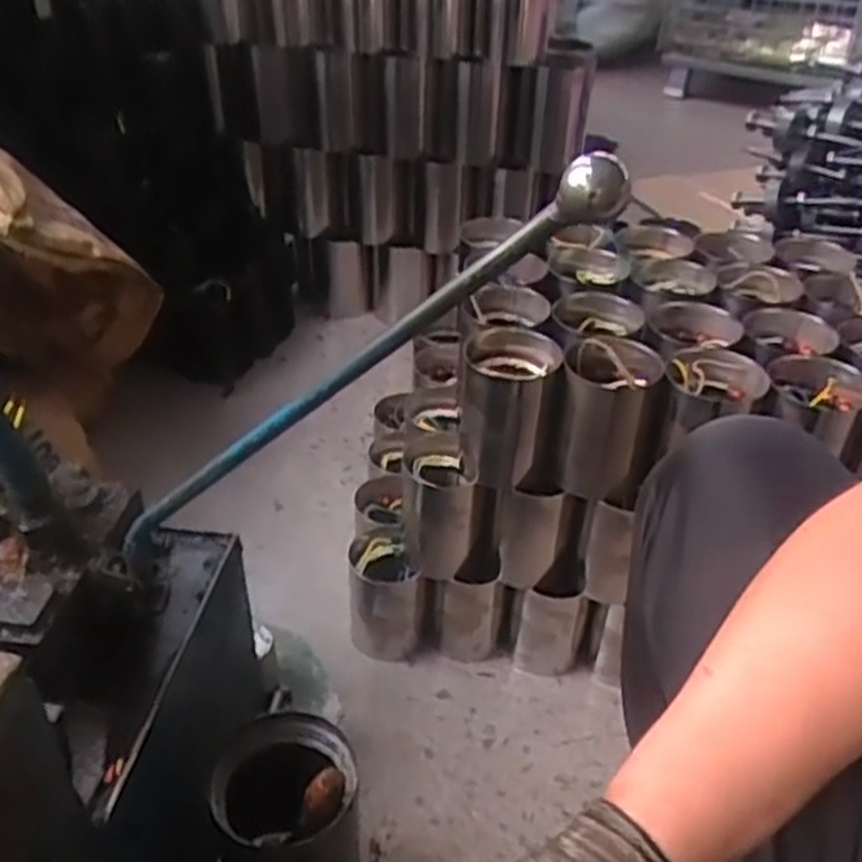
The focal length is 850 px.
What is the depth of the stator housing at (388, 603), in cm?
98.2
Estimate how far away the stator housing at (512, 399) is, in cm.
84.9
